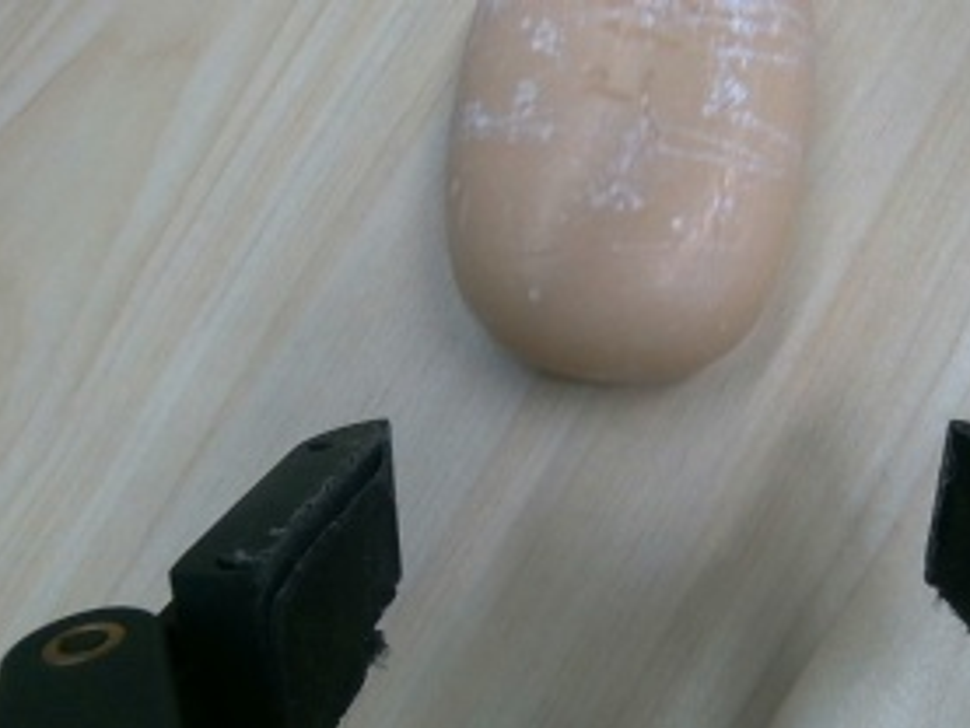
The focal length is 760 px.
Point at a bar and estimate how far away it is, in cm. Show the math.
Position in the image: (628, 180)
Opposite edges: (449, 192), (800, 192)
Apparent size = 800 - 449 = 351 px
Actual size ~ 5.5 cm
Depth = focal length * actual size / apparent size = 760 * 5.5 / 351 = 11.9 cm
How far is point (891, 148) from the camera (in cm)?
14.1
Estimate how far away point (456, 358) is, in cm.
13.9
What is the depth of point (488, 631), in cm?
13.3
